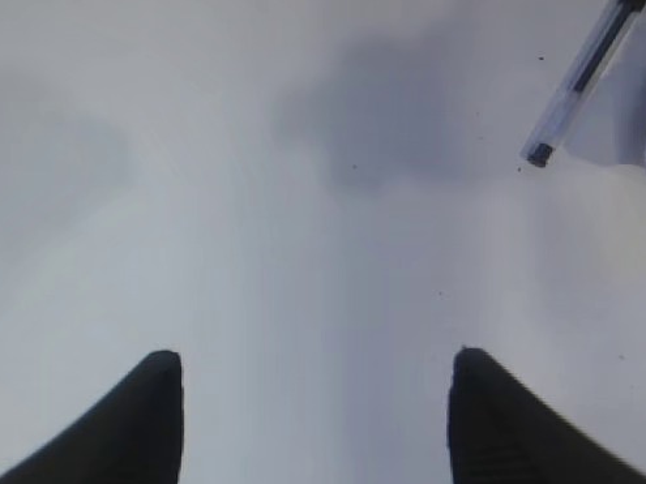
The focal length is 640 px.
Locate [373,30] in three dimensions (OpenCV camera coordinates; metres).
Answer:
(0.022, -0.093, 0.280)

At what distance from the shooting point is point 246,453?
28.1 cm

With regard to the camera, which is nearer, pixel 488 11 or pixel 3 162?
pixel 3 162

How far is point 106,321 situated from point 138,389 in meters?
0.18

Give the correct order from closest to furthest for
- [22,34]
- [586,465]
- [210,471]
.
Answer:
[586,465], [22,34], [210,471]

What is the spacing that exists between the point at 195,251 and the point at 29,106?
0.292ft

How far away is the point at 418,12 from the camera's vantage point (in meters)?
0.28

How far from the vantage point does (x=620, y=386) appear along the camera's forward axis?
30.9cm

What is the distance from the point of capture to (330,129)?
28.0cm

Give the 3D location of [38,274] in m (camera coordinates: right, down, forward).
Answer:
(-0.117, 0.013, 0.263)

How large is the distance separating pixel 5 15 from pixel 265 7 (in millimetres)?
105

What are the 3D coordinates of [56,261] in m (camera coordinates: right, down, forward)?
(-0.110, 0.008, 0.264)

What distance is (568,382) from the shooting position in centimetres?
30.4

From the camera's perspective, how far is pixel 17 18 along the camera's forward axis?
0.26 m

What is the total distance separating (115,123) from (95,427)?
19.9cm

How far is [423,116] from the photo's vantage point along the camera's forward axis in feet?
0.94

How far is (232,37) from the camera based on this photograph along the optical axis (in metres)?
0.27

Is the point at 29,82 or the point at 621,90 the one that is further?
the point at 621,90

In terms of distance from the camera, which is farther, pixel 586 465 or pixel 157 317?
pixel 157 317

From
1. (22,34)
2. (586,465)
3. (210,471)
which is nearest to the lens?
(586,465)

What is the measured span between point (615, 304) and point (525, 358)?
0.05 m

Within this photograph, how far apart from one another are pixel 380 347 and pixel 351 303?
24 millimetres

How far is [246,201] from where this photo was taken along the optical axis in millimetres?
275
